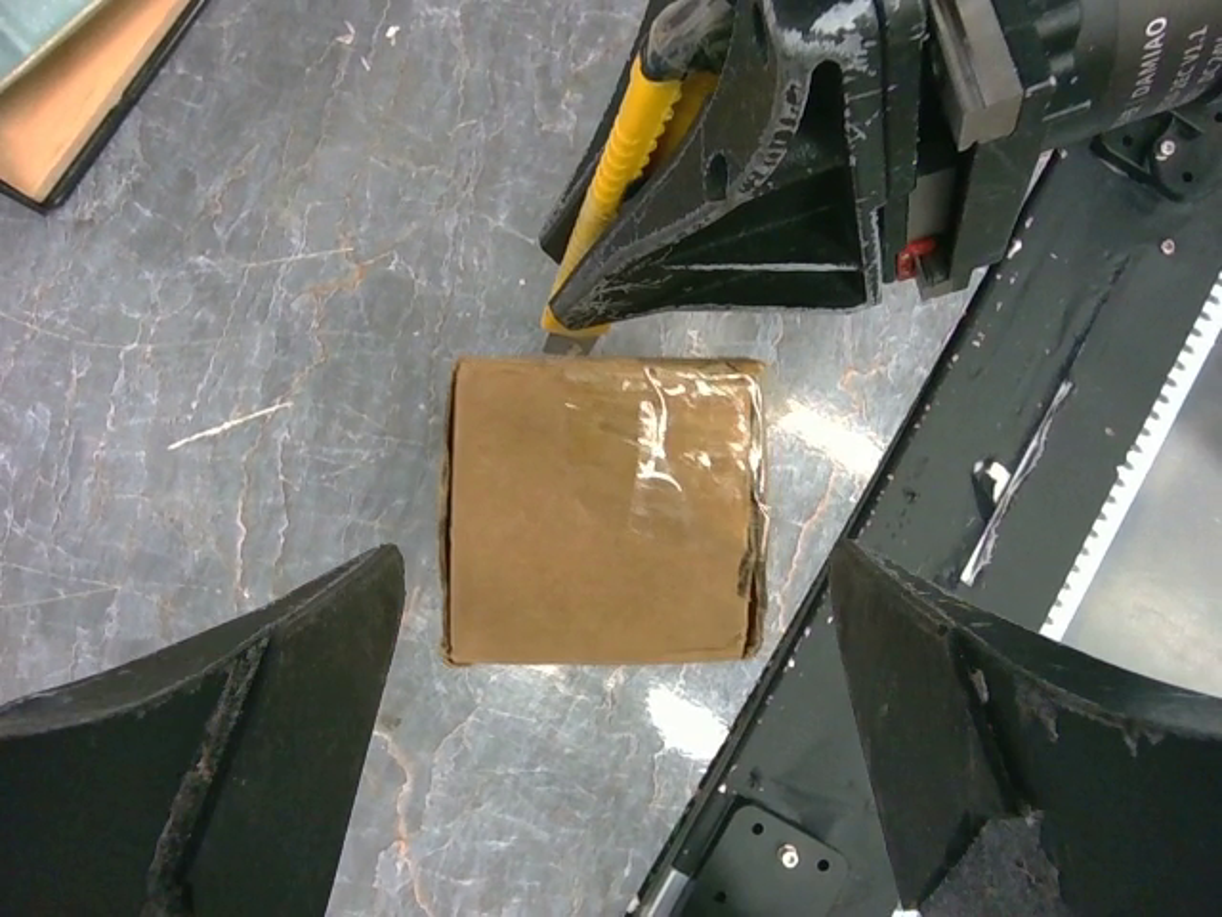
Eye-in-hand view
### From this photo, how wide is the cardboard @ (604, 482)?
7.3 cm

### Find the depth of the cardboard @ (604, 482).
17.1 cm

